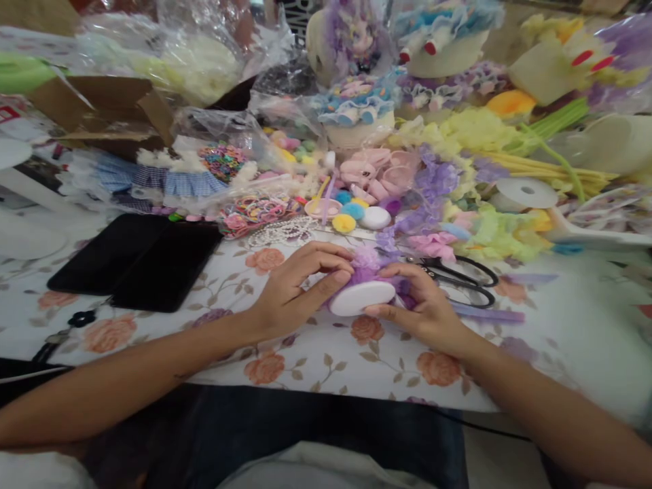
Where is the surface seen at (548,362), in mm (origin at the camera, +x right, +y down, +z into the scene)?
(267, 188, 236)

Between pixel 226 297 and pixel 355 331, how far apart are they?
16.3cm

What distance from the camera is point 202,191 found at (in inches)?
11.65

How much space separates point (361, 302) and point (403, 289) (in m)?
0.05

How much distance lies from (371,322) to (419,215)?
215mm

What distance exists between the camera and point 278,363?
9.01 inches

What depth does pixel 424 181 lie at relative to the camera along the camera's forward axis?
0.30m

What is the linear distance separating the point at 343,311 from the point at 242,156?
33.1cm

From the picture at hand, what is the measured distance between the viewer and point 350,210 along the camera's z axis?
328 mm

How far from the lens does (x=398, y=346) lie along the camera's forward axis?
0.24 meters

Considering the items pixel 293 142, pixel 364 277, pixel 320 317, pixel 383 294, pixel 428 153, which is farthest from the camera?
pixel 293 142

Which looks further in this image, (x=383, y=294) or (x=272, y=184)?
(x=272, y=184)

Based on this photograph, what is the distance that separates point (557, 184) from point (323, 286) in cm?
41.4

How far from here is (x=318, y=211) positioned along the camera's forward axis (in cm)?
35.4

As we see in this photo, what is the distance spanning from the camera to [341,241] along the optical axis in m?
0.33

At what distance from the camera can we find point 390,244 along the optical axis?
291 millimetres

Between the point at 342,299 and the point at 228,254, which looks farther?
the point at 228,254

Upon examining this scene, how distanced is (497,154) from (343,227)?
0.32 m

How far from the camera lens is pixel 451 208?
310mm

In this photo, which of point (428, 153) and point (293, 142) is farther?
point (293, 142)

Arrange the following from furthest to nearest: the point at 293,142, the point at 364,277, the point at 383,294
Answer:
the point at 293,142 → the point at 383,294 → the point at 364,277

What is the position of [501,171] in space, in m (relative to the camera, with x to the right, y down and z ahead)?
(0.248, -0.136, 0.288)

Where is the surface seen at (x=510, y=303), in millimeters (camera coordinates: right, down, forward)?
(259, 111, 281)
